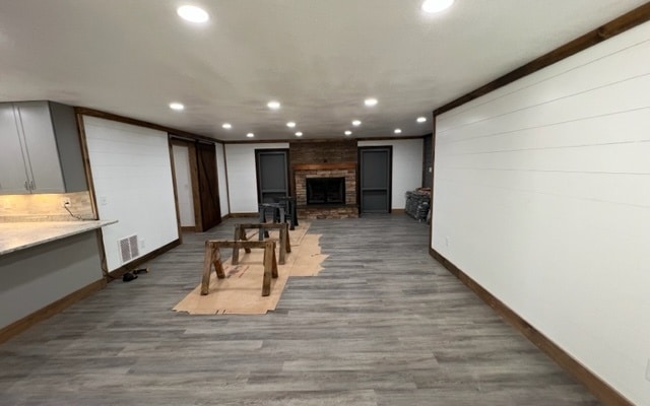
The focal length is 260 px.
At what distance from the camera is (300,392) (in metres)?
1.71

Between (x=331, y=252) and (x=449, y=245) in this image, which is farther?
(x=331, y=252)

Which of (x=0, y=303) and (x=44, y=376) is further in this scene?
(x=0, y=303)

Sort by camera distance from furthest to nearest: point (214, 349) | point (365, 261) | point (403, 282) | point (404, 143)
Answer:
1. point (404, 143)
2. point (365, 261)
3. point (403, 282)
4. point (214, 349)

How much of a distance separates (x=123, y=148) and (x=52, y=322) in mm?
2390

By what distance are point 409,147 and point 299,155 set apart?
318cm

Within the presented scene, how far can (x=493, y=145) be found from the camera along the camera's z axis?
2600 millimetres

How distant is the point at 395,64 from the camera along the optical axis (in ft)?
6.67

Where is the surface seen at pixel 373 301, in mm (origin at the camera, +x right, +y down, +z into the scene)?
(525, 1078, 2822)

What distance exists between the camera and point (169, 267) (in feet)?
13.0

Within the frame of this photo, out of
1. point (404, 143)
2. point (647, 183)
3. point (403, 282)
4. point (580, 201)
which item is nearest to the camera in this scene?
point (647, 183)

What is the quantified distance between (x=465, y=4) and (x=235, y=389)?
2.63 metres

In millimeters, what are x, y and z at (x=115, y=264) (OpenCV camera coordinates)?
(-2903, 850, 3588)

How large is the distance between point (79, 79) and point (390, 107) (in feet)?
10.8

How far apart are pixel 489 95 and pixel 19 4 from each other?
11.1 feet

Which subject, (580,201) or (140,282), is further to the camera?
(140,282)

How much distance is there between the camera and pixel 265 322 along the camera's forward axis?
2.49 meters

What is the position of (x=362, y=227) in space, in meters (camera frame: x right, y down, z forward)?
(0.87, 0.58, 6.05)

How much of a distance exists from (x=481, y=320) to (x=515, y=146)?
1627 mm

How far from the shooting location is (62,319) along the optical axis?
264cm

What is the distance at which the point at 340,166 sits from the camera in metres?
7.48

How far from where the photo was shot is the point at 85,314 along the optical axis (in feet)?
8.95

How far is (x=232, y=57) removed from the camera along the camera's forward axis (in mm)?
1829
